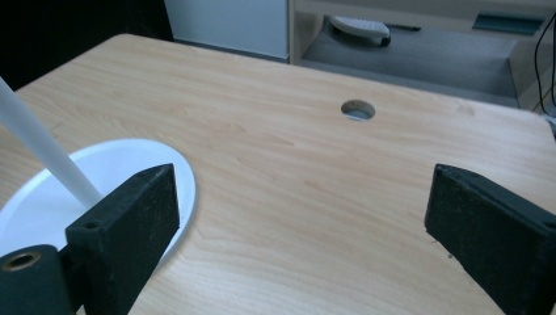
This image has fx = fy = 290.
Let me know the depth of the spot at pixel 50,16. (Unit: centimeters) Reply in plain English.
Estimated at 128.2 centimetres.
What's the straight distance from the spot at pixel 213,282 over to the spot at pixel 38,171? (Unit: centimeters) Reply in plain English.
~27.9 centimetres
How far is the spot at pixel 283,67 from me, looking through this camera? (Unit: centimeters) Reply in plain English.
The spot at pixel 283,67 sits about 51.0 centimetres away.
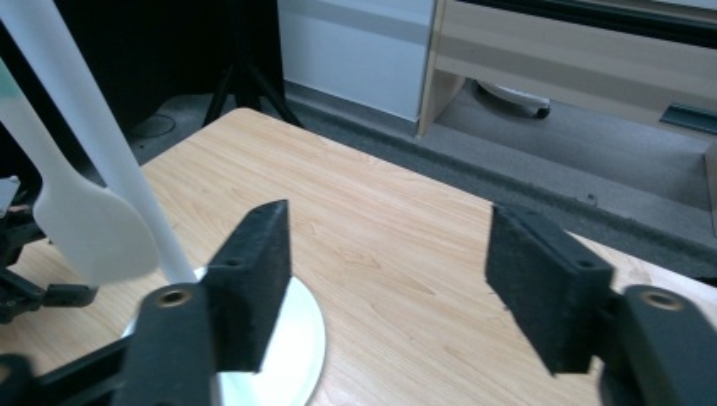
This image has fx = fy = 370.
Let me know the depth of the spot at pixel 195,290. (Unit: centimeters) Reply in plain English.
Estimated at 6.7 centimetres.
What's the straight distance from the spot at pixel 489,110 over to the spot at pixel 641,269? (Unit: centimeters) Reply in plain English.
~155.8 centimetres
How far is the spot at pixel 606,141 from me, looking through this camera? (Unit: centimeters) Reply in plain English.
The spot at pixel 606,141 sits about 171.0 centimetres away.
